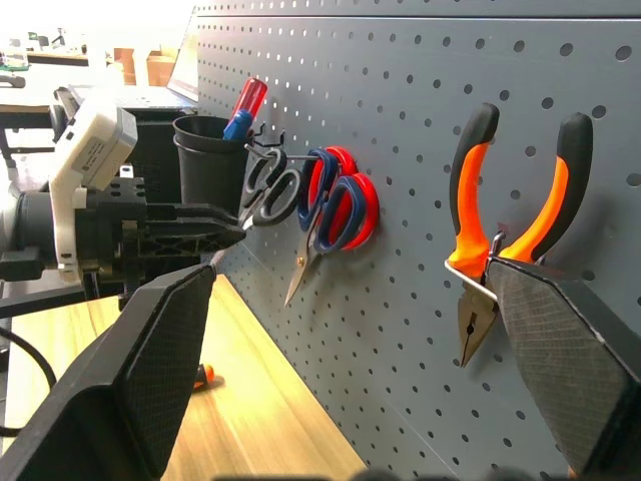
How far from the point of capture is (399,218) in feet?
0.937

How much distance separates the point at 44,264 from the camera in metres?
0.247

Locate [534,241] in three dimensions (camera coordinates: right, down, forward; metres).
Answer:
(0.101, 0.000, 0.181)

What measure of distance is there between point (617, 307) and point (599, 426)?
0.475ft

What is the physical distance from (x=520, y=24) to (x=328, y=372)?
1.123 feet

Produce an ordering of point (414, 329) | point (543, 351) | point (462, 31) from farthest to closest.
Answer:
point (414, 329) → point (462, 31) → point (543, 351)

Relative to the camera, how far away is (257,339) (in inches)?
20.79

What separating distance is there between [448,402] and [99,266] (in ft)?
0.831

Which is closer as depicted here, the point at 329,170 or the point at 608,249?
the point at 608,249

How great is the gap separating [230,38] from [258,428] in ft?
1.544

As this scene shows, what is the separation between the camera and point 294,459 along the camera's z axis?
376 mm

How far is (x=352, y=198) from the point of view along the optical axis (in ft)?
0.969

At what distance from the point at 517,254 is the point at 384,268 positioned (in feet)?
0.428

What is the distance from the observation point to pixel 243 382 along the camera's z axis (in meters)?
0.456

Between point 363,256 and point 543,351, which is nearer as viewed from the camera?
point 543,351

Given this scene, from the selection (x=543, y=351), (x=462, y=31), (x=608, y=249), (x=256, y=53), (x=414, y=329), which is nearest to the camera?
(x=543, y=351)

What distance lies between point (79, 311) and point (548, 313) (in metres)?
0.617

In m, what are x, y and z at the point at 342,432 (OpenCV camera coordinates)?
(0.027, 0.199, 0.408)

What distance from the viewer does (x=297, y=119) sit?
386mm

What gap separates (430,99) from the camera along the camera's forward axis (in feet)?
0.810

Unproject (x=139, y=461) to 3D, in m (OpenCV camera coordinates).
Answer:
(-0.030, 0.038, 0.066)

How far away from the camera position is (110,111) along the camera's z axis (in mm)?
212

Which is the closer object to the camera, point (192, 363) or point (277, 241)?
point (192, 363)
